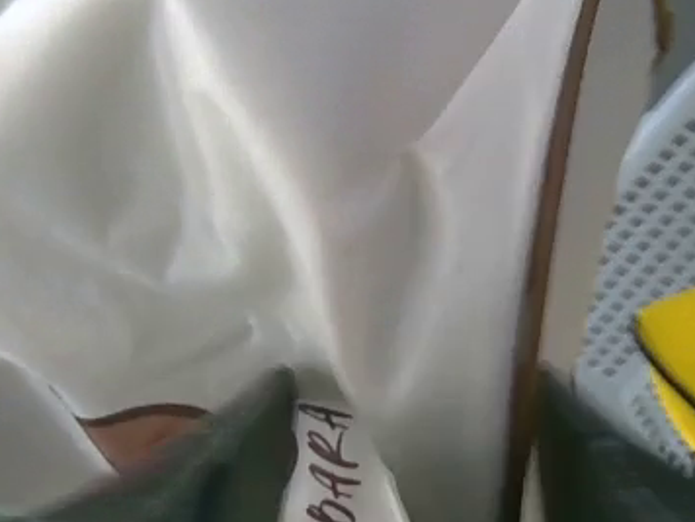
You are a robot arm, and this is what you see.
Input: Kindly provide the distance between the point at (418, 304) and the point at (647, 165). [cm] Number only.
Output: 35.0
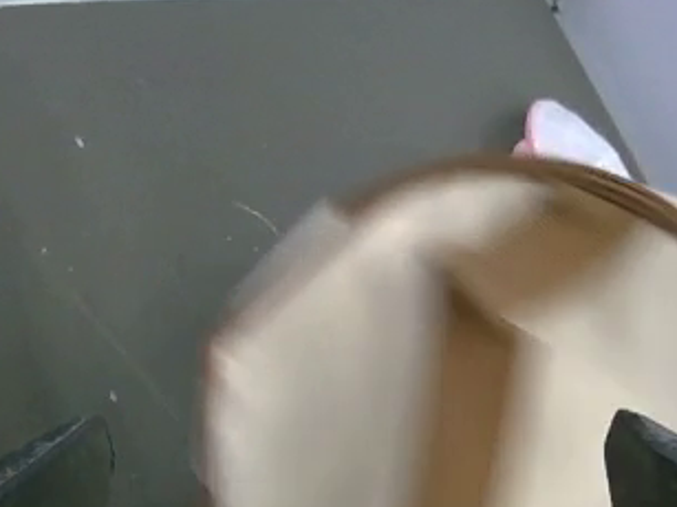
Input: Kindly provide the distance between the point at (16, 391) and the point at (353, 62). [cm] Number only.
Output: 41.3
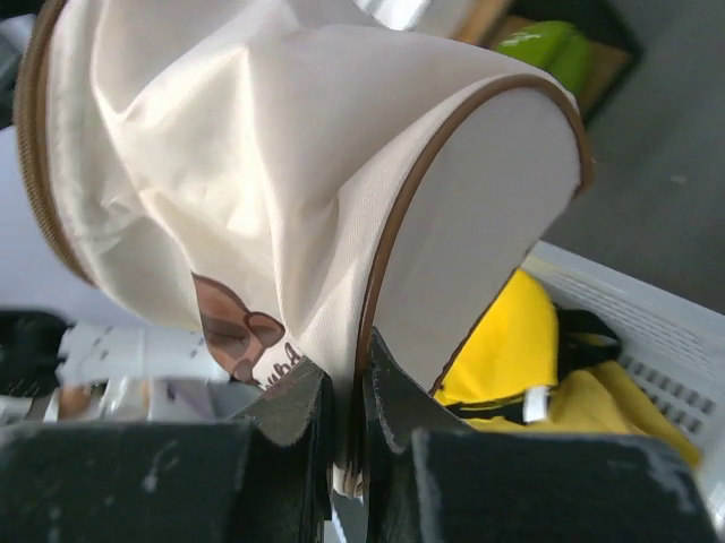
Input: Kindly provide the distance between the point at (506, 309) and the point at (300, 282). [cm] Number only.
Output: 30.8
